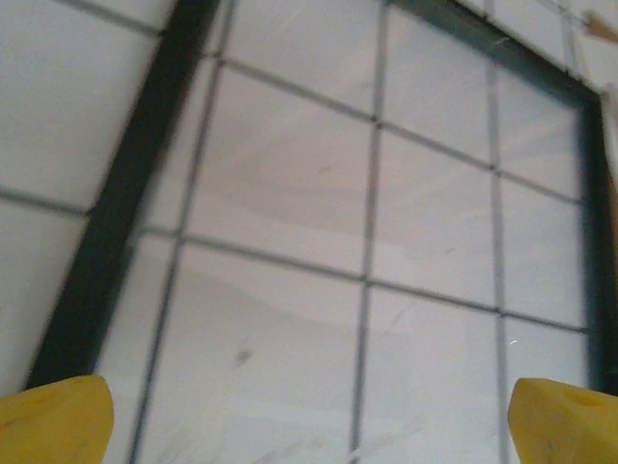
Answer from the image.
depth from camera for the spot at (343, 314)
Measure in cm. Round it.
around 22 centimeters
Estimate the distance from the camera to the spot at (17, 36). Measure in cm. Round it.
around 18 centimeters
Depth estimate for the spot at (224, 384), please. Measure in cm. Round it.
around 18 centimeters
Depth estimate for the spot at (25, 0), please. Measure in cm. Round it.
around 19 centimeters
